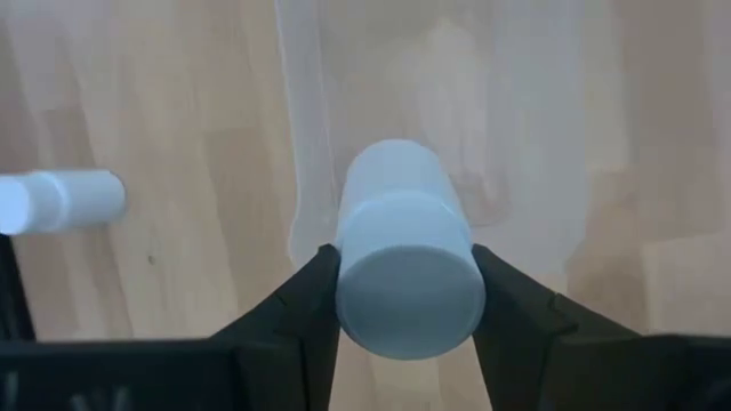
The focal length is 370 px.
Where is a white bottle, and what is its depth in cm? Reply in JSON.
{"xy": [402, 257], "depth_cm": 8.6}
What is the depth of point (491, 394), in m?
0.083
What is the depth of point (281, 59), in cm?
25.7
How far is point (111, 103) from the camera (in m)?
0.278
